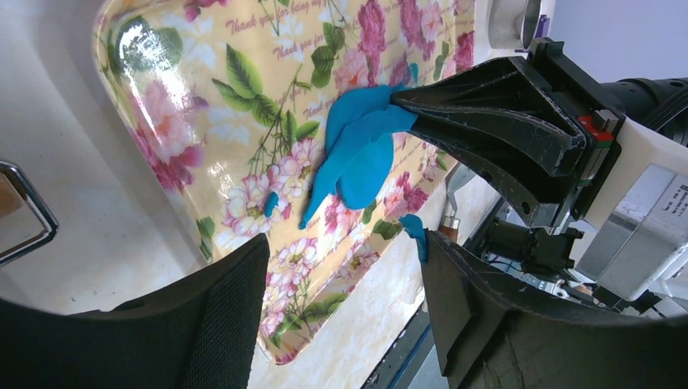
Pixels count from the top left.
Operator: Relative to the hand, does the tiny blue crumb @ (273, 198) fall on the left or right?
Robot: Left
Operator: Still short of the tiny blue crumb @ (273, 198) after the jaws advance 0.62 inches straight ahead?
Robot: Yes
